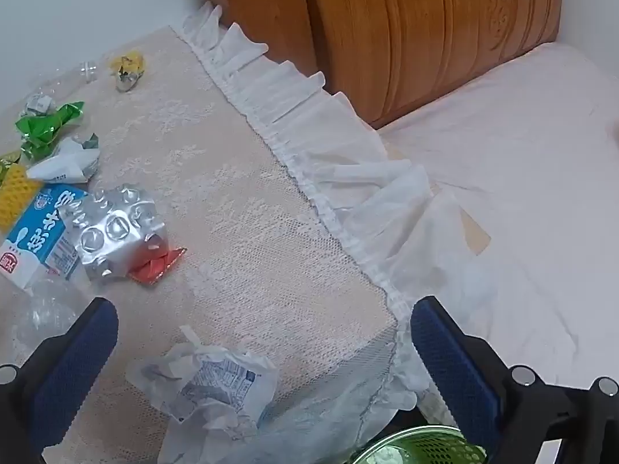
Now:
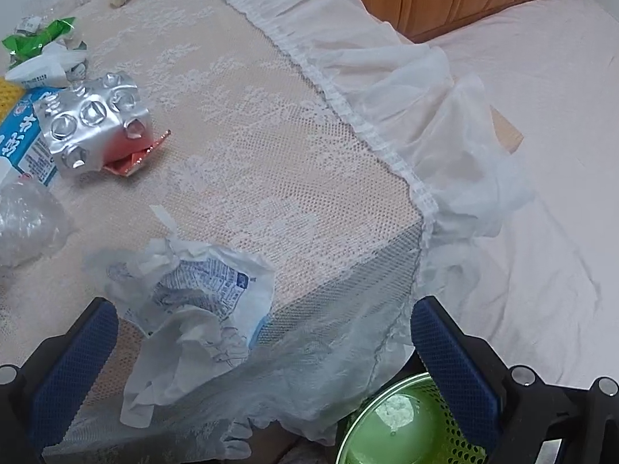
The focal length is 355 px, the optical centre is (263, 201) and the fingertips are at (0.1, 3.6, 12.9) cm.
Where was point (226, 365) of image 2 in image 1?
[241, 442]
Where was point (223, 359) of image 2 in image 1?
[238, 438]
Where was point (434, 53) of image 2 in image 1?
[415, 169]
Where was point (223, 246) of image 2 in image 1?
[234, 349]
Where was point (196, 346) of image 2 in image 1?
[220, 432]
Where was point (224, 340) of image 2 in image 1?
[239, 425]
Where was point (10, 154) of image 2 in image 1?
[36, 251]
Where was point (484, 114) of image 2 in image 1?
[456, 226]
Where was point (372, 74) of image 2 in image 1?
[360, 188]
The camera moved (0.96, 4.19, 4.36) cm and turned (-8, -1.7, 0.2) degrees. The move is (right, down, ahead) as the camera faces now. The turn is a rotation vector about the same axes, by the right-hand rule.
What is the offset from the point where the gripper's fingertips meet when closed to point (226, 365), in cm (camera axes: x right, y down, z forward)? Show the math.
In image 1: (241, 442)
Lens distortion: noticeable, but triangulation still works here
Without the rotation = (241, 442) rotated by (8, 1.7, -0.2) degrees = (254, 375)
Shift in x = 254 - 226 = 28 px
Pixels from centre = 254 - 263 = -9 px
Depth = (focal length * move right - pixels from centre * move ahead) / shift = (355 * 0.96 - (-9) * 4.36) / 28 = (340.8 - (-39.24)) / 28 = 380.04 / 28 = 13.6 cm
Right of the camera: about -1.6 cm
Down from the camera: about 6.9 cm
Offset = (right, down, depth) - fingertips = (-1.6, 6.9, 13.6) - (0.1, 3.6, 12.9) = (-1.7, 3.3, 0.7) cm
Would the fingertips close on that exact spot? no
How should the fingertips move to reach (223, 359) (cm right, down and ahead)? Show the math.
In image 1: (238, 438)
Lens distortion: noticeable, but triangulation still works here
Without the rotation = (238, 438) rotated by (8, 1.7, -0.2) degrees = (251, 372)
Shift in x = 251 - 223 = 28 px
Pixels from centre = 251 - 263 = -12 px
Depth = (focal length * move right - pixels from centre * move ahead) / shift = (355 * 0.96 - (-12) * 4.36) / 28 = (340.8 - (-52.32)) / 28 = 393.12 / 28 = 14.0 cm
Right of the camera: about -1.7 cm
Down from the camera: about 6.8 cm
Offset = (right, down, depth) - fingertips = (-1.7, 6.8, 14.0) - (0.1, 3.6, 12.9) = (-1.8, 3.2, 1.1) cm
Would the fingertips close on that exact spot? no
